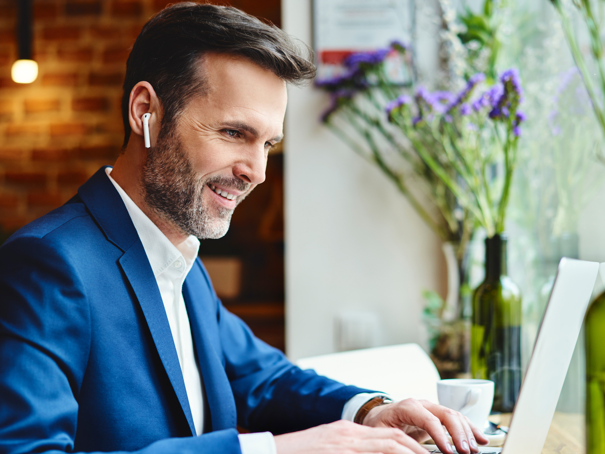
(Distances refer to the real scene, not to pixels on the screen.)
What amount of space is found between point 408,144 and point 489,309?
2.28 ft

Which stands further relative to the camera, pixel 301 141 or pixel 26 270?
pixel 301 141

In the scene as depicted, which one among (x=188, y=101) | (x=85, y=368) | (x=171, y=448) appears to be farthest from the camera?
(x=188, y=101)

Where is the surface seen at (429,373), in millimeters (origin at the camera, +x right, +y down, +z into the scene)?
(275, 319, 1275)

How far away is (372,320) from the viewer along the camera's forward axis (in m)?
1.76

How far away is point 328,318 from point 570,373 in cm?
76

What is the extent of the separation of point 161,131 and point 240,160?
6.0 inches

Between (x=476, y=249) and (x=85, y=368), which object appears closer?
(x=85, y=368)

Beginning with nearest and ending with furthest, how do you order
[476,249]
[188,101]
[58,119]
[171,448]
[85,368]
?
[171,448] < [85,368] < [188,101] < [476,249] < [58,119]

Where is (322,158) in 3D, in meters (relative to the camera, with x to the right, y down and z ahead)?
(0.06, -0.21, 1.81)

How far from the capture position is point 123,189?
1.10m

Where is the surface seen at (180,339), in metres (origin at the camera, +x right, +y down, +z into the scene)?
(-0.23, 0.21, 1.10)

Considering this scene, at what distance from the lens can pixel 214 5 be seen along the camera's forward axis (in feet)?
3.52

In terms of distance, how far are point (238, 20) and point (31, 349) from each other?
25.6 inches

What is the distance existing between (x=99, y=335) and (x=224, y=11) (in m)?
0.60

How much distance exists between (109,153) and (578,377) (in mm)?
2541

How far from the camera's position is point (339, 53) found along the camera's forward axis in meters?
1.80

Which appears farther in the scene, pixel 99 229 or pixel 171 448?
pixel 99 229

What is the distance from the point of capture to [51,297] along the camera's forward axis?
0.80 m

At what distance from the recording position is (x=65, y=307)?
0.81m

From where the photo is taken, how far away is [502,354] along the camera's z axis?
3.87ft

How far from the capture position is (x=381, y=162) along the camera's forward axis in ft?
5.74

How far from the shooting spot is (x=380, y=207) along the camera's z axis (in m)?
1.79
